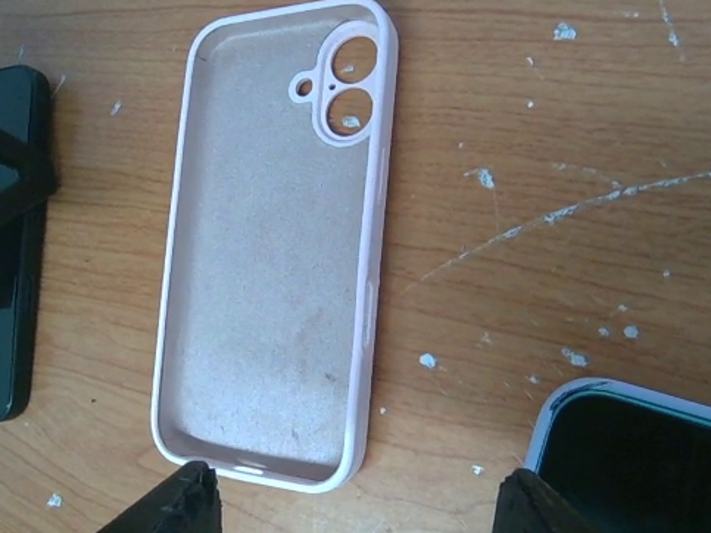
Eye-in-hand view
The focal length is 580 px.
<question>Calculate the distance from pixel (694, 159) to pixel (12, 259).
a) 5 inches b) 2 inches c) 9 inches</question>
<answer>c</answer>
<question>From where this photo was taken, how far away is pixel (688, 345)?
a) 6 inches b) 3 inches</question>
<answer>a</answer>
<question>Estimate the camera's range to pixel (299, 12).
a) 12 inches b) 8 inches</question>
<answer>b</answer>
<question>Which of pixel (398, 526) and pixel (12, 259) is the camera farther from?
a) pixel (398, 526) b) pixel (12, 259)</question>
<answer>b</answer>
